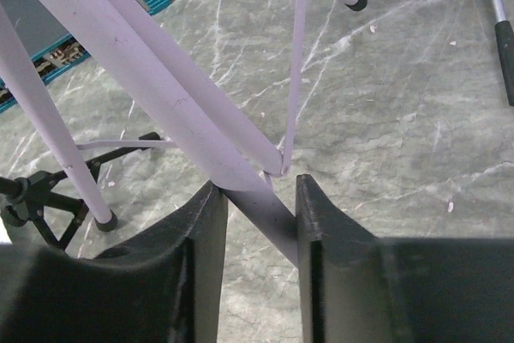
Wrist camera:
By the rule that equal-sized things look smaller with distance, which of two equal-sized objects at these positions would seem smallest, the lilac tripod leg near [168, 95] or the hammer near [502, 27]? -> the hammer
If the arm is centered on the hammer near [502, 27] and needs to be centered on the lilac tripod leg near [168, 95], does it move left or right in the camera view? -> left
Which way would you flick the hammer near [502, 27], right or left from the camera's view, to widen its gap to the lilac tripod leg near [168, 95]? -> right
